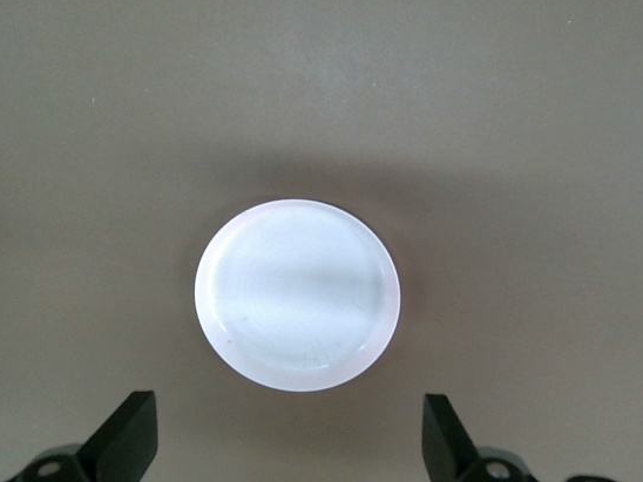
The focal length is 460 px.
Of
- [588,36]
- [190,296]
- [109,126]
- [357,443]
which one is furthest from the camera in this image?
[357,443]

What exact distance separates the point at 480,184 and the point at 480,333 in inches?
5.59

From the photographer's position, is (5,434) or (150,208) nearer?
(150,208)

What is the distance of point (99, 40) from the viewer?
0.380 m

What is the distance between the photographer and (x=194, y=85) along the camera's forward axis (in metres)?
0.385

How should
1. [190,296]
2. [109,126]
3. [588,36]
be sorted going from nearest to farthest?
1. [588,36]
2. [109,126]
3. [190,296]

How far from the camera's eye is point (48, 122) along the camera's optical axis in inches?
15.72

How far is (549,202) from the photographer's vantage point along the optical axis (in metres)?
0.394

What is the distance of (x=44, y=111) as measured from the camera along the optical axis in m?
0.397

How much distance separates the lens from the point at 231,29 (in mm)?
372

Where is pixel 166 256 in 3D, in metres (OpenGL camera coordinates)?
(-0.146, -0.014, -0.426)

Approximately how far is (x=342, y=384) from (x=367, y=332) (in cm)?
5.6

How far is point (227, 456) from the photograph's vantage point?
480 millimetres

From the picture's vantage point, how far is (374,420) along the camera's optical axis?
458 millimetres

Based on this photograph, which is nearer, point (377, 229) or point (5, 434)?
point (377, 229)

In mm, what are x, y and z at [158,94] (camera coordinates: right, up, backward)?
(-139, 126, -388)

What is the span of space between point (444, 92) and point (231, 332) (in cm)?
28.8

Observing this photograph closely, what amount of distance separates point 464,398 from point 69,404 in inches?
15.95

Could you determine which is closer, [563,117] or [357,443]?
[563,117]

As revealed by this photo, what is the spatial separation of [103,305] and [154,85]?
8.48 inches

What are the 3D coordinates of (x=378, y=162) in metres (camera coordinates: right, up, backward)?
(0.049, 0.068, -0.393)

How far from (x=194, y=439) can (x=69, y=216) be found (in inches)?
10.16

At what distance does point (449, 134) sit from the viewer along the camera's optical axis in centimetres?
38.4
